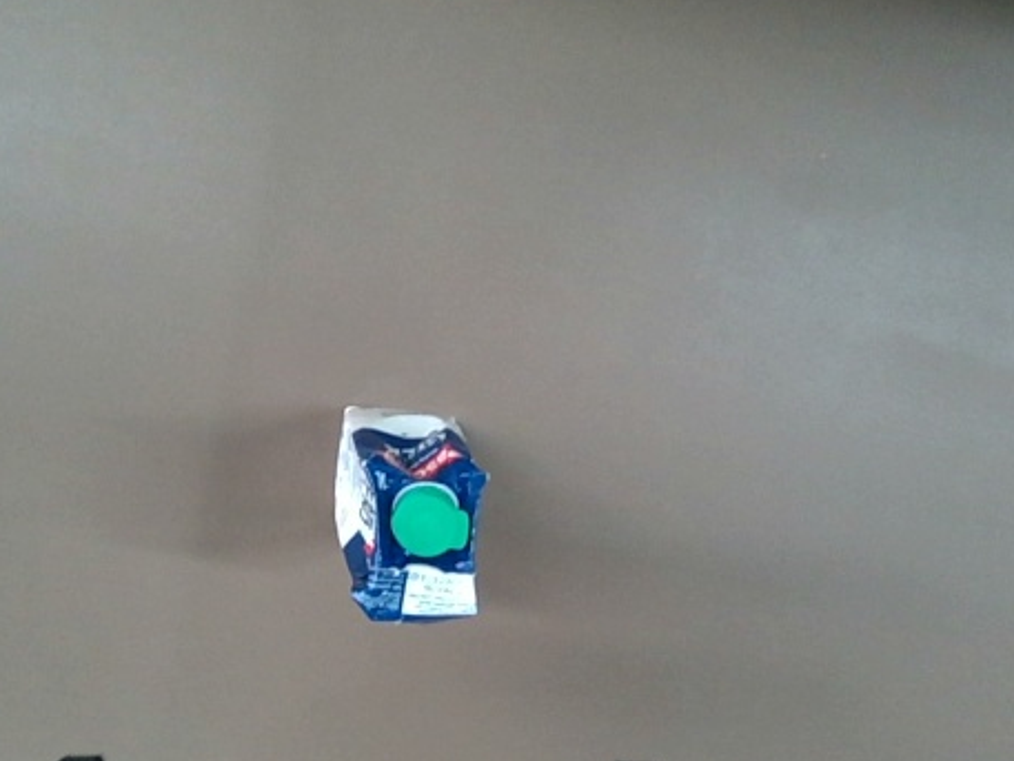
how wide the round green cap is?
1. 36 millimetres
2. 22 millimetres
1. 36 millimetres
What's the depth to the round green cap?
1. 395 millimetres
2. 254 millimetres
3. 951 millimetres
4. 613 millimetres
1. 395 millimetres
